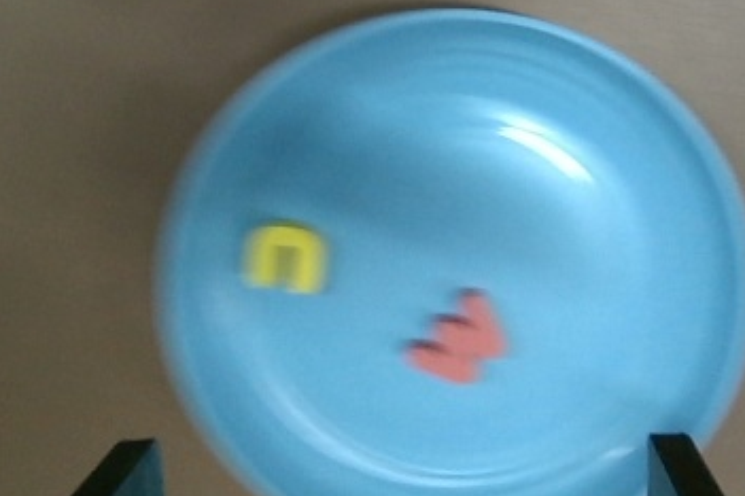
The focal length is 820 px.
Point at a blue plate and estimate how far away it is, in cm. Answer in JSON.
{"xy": [459, 251], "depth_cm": 29.0}
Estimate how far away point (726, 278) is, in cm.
27.6
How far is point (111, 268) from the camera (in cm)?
29.6
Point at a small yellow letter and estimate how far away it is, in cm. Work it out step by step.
Location: (289, 251)
Endpoints: (245, 257), (325, 257)
Size in pixels = 325 - 245 = 80 px
Actual size ≈ 2.8 cm
Distance = focal length * actual size / size in pixels = 820 * 2.8 / 80 = 28.7 cm
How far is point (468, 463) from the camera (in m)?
0.30
